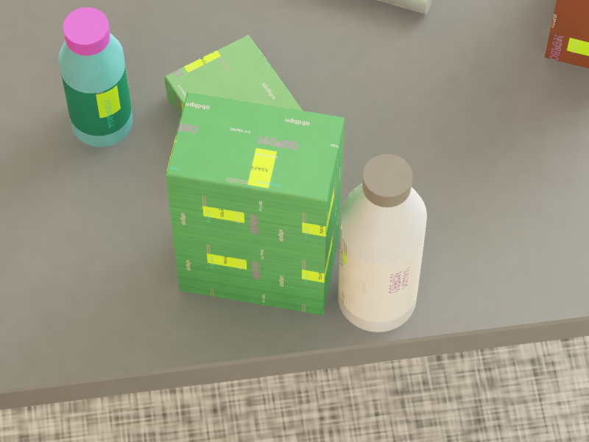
Quick one: depth of the box at 255,202? No need to be exact.
The box at 255,202 sits 1.1 m from the camera.

Which is more close to camera, the bottle at 94,79 or the point at 533,373?
For the bottle at 94,79 versus the point at 533,373, closer to the camera is the bottle at 94,79.

What's the depth of the point at 314,65 in this frame? No need to be exact.
The scene depth at the point at 314,65 is 1.3 m.

is the camera less than 0.9 m away from the point at 291,388
Answer yes or no.
No.

How much distance separates the camera from the point at 272,302? No need to be exact.
The z-distance from the camera to the point at 272,302 is 1.2 m.

Tell me the distance between the box at 255,202 and the bottle at 94,79. No need to be exact.
The segment joining the box at 255,202 and the bottle at 94,79 has a length of 0.2 m.

If I drew a straight line from the point at 272,302 to the point at 314,65, how long would it be? No need to be exact.
Measured in 3D, the distance from the point at 272,302 to the point at 314,65 is 0.2 m.

